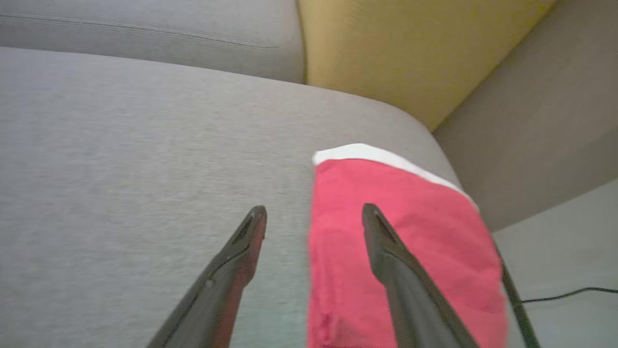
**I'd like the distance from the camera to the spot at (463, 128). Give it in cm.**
47.5 cm

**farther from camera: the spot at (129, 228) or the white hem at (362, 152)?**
the white hem at (362, 152)

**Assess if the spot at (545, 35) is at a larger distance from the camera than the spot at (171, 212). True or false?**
true

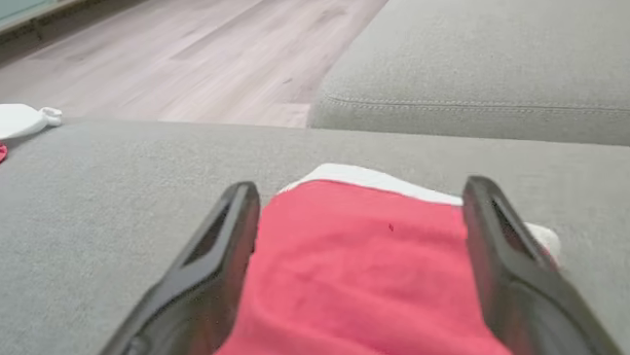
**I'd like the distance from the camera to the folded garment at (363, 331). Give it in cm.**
20.3 cm

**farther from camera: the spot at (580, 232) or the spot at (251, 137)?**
the spot at (251, 137)

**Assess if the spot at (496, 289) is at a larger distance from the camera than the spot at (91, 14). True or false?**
false

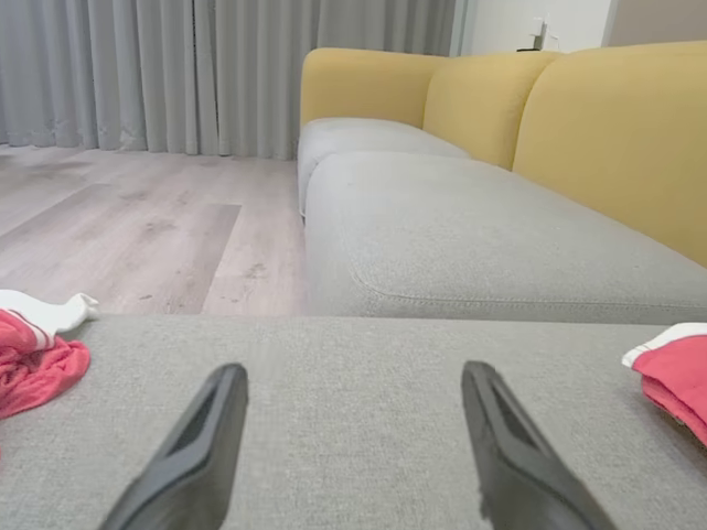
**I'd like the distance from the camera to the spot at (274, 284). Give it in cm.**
154.7 cm

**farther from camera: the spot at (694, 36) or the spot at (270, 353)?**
the spot at (694, 36)

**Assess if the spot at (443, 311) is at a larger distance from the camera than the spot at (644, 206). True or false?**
false

